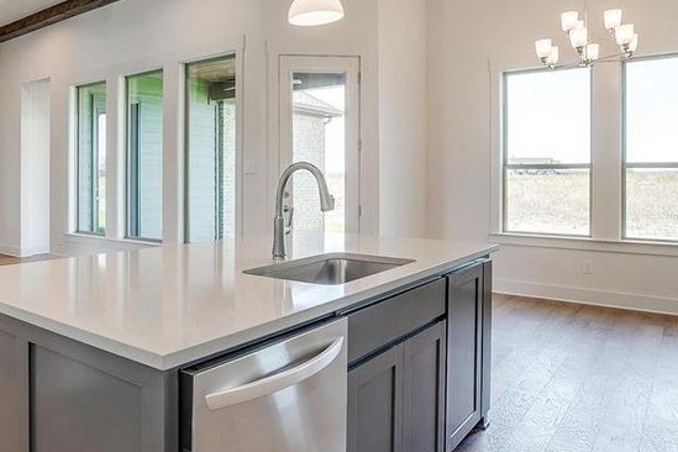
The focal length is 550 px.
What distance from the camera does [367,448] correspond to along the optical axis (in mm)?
1731

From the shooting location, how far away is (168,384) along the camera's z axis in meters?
1.05

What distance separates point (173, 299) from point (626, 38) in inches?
163

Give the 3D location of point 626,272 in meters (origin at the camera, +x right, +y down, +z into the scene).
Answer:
(2.46, 0.38, 5.34)

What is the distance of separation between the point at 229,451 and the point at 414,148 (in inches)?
193

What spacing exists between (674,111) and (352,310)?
15.1 ft

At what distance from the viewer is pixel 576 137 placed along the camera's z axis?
5476 millimetres

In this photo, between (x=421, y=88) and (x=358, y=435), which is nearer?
(x=358, y=435)

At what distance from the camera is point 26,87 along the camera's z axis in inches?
280

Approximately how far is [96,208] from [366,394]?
19.2ft

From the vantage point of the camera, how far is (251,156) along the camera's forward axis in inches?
198

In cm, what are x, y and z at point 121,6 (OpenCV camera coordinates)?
(-250, -253, 591)

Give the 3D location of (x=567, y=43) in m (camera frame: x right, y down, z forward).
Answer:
(2.05, -1.68, 5.35)

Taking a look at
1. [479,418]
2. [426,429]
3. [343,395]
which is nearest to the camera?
[343,395]

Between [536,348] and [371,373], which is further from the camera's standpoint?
[536,348]

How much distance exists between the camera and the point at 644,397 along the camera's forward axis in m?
3.29

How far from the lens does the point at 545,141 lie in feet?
18.4

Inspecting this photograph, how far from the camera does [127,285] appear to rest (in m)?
1.60

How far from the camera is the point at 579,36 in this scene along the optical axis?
4.42 meters

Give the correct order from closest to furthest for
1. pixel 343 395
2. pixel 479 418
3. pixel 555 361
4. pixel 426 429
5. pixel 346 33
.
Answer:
pixel 343 395 < pixel 426 429 < pixel 479 418 < pixel 555 361 < pixel 346 33

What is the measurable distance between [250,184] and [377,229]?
1.22m

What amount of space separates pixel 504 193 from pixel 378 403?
4.40 m

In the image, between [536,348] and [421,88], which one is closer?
[536,348]
